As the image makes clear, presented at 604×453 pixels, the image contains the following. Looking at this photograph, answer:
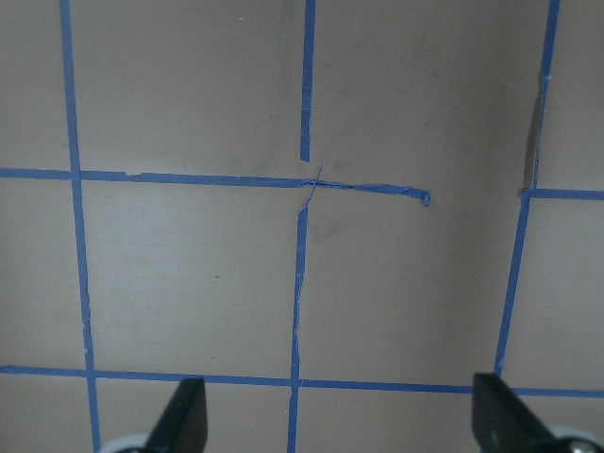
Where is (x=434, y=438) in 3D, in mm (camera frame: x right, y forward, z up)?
(162, 539, -259)

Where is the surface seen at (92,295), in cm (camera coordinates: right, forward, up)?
(-24.2, 50.2, -7.8)

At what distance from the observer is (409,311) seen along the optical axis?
0.500m

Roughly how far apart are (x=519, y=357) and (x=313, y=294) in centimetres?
25.3

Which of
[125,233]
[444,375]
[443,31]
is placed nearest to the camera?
[443,31]

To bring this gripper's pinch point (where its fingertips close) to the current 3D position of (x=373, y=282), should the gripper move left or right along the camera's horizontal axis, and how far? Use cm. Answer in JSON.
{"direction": "right", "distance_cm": 6.7}

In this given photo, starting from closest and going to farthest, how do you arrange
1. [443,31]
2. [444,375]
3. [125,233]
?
[443,31] < [125,233] < [444,375]

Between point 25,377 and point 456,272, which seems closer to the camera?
point 456,272

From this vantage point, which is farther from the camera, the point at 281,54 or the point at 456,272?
the point at 456,272

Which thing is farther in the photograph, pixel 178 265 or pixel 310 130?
pixel 178 265

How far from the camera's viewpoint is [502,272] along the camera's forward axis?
0.488 meters

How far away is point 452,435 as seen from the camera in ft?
1.762

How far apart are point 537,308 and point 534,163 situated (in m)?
0.165

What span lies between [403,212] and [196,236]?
227 mm

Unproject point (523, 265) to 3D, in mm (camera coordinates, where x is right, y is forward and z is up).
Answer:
(244, 485, -42)

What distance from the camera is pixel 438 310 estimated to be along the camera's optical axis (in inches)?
19.65

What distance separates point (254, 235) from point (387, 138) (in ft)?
0.578

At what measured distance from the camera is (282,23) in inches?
16.97

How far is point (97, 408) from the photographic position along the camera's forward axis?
1.761ft

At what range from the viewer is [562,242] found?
1.569 ft

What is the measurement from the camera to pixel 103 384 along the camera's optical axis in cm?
52.9

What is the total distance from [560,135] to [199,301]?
427 millimetres

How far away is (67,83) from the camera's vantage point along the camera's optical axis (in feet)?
1.468

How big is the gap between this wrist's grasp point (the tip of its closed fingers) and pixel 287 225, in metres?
0.326

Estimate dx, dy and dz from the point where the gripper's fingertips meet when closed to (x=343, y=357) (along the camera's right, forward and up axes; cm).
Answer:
(3.6, 35.4, -9.4)

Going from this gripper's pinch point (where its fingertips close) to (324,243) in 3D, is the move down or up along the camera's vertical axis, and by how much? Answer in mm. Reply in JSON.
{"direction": "up", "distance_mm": 40}

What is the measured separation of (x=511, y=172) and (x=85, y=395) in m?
0.557
